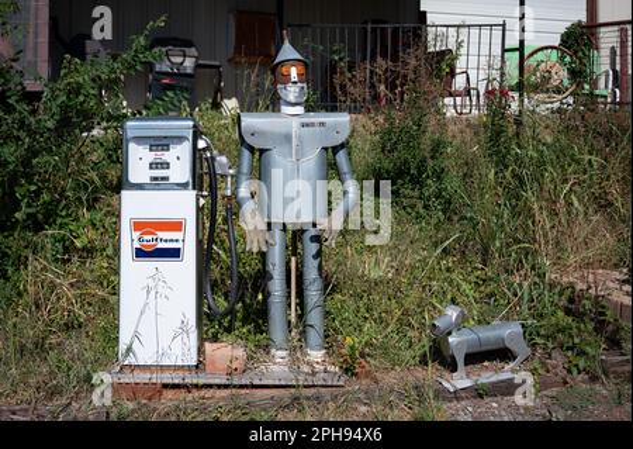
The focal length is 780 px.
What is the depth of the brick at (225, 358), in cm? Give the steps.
Opposite edges: (203, 358), (246, 358)
Real size ≈ 25.3 cm
Size in the image = 246 − 203 = 43 px
Distance = focal length × real size / size in the image = 780 × 25.3 / 43 = 458.9 cm
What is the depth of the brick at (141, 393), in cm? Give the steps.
Opposite edges: (113, 391), (162, 391)
Real size ≈ 27.7 cm
Size in the image = 162 − 113 = 49 px
Distance = focal length × real size / size in the image = 780 × 27.7 / 49 = 440.9 cm
